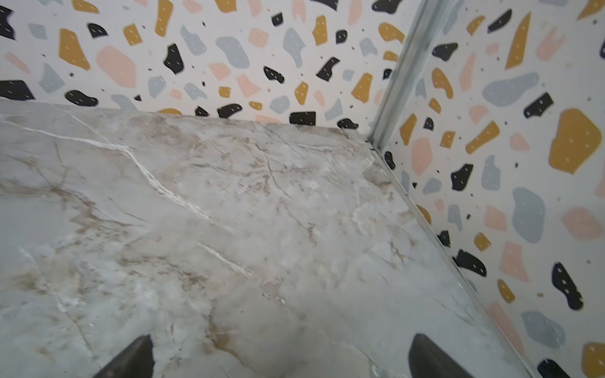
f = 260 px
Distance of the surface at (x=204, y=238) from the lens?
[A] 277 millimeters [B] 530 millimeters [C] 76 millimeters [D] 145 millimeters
A
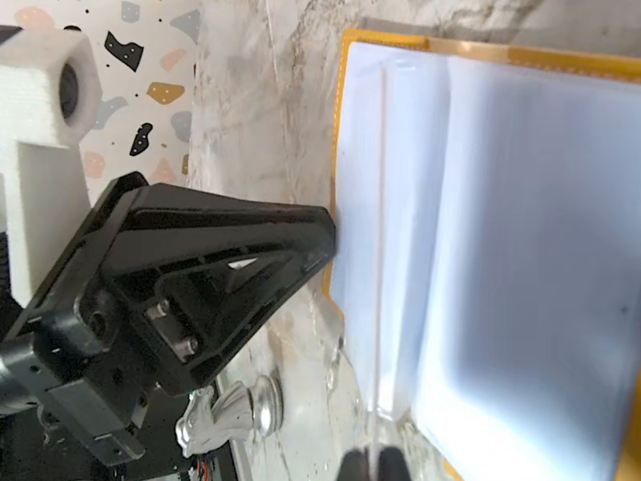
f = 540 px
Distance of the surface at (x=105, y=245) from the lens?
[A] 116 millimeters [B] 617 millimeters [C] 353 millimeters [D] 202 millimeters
D
